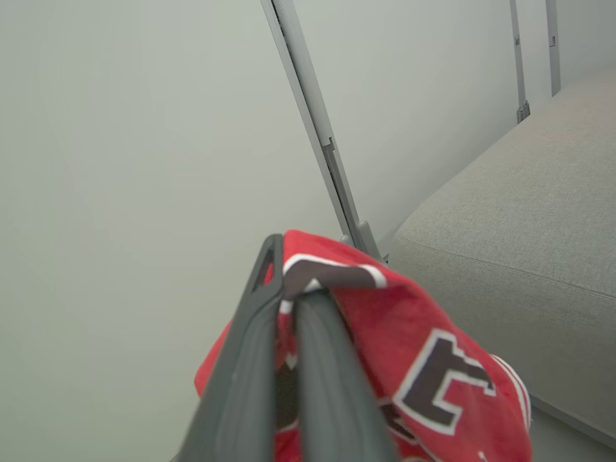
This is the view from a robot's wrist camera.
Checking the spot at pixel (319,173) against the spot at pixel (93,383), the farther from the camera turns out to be the spot at pixel (319,173).
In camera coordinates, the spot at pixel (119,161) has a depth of 52.6 cm.
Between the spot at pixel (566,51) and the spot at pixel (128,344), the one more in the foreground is the spot at pixel (128,344).
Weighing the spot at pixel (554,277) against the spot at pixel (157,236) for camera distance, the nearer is the spot at pixel (554,277).
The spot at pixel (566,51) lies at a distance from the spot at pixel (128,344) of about 184.2 cm.
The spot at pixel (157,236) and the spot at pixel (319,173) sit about 41.4 cm from each other.
